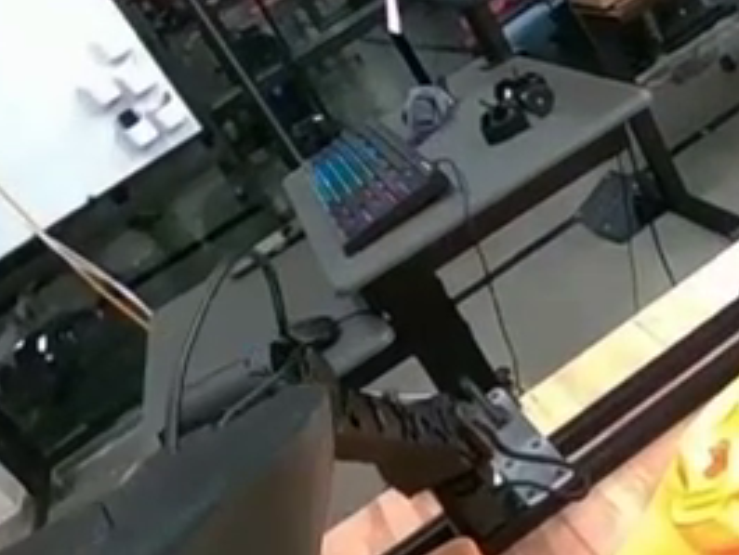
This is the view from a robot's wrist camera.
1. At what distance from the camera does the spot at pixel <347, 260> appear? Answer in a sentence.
Looking through the camera, the spot at pixel <347, 260> is about 1.1 m away.
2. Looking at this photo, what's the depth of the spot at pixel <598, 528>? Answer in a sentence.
In this image, the depth of the spot at pixel <598, 528> is roughly 0.7 m.
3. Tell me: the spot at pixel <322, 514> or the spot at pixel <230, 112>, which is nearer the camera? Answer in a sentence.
Looking at the spot at pixel <322, 514> and the spot at pixel <230, 112>, the camera sits closer to the spot at pixel <322, 514>.
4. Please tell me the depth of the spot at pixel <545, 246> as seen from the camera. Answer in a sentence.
In camera coordinates, the spot at pixel <545, 246> has a depth of 3.2 m.
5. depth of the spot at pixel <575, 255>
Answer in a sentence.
The distance from the camera to the spot at pixel <575, 255> comes out to 3.0 m.
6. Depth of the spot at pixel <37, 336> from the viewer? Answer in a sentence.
The depth of the spot at pixel <37, 336> is 3.8 m.
